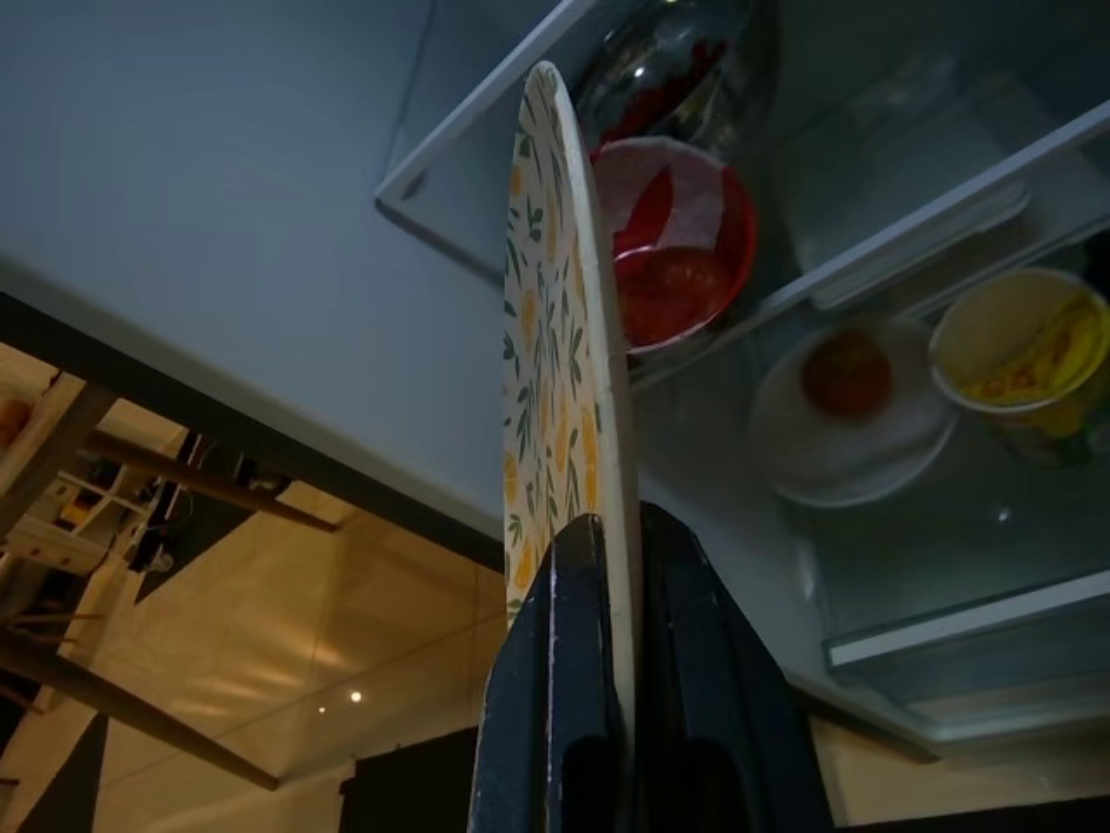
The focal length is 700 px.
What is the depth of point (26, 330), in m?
0.216
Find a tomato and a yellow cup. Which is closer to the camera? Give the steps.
Tomato: pixel (850, 372), depth ≈ 51.9 cm
Yellow cup: pixel (1024, 356), depth ≈ 39.3 cm
Comparison: 39.3 < 51.9
Answer: yellow cup
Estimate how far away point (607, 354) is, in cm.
8.4
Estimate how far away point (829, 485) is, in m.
0.500
